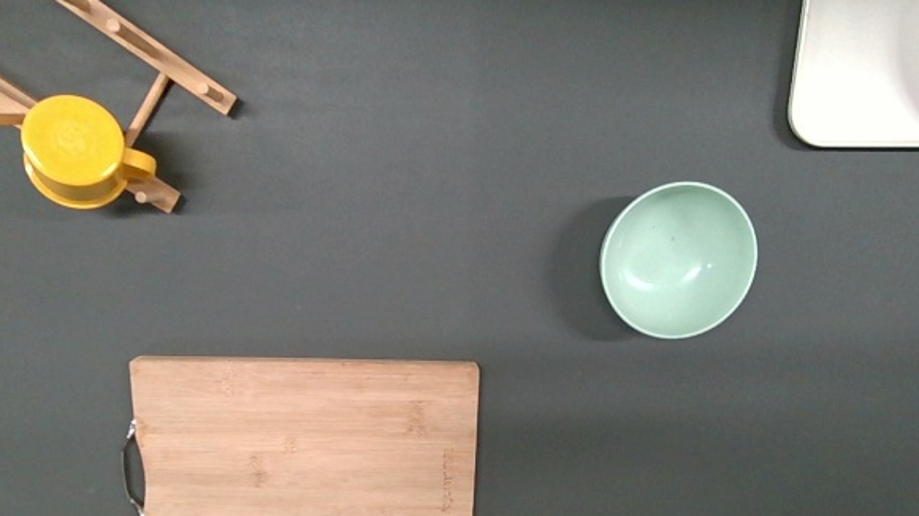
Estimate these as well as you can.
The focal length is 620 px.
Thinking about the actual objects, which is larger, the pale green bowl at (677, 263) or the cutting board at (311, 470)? the cutting board
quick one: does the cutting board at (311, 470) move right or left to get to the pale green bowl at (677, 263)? right
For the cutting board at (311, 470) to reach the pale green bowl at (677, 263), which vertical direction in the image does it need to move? up
